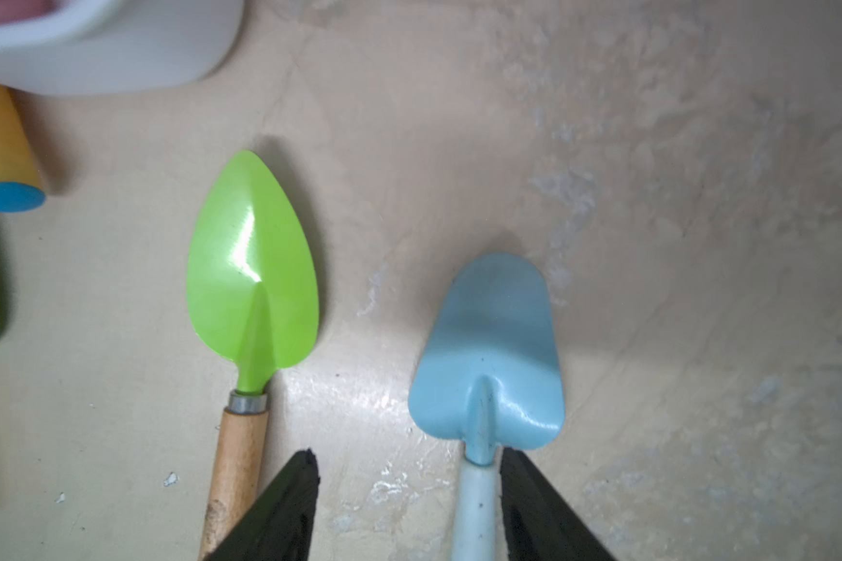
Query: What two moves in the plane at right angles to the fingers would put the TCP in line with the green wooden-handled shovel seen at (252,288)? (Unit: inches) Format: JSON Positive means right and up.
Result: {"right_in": -3.3, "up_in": 0.4}
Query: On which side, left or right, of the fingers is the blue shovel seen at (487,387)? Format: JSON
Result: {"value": "right"}
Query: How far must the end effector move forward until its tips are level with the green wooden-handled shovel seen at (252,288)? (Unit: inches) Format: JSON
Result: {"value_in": 3.6}
